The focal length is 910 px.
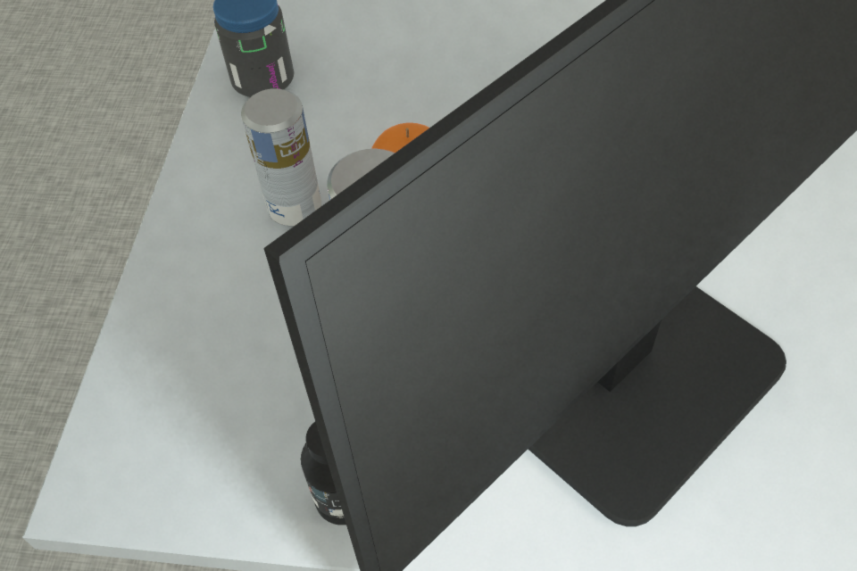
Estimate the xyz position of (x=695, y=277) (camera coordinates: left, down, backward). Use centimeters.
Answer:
(-20.2, -0.6, -68.9)

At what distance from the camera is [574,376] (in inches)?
24.00

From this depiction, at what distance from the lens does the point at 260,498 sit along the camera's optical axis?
720mm

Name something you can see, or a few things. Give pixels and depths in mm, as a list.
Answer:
- jar (253, 45): 918 mm

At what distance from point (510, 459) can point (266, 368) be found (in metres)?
0.264

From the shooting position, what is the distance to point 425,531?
57.2 centimetres

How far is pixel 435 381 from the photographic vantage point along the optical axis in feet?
1.435

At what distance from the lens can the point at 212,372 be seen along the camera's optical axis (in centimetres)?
78.8

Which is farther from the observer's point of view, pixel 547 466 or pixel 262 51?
pixel 262 51

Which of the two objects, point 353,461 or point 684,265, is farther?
point 684,265

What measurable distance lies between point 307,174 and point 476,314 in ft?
1.452

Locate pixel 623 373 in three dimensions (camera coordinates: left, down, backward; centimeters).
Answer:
(-16.0, 7.2, -74.8)

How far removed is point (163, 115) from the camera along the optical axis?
7.300ft

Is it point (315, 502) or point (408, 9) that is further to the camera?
point (408, 9)

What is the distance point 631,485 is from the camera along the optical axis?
705mm

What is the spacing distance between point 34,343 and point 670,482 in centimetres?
151.7

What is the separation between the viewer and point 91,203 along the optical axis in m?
2.068

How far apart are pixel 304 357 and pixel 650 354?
0.495 metres
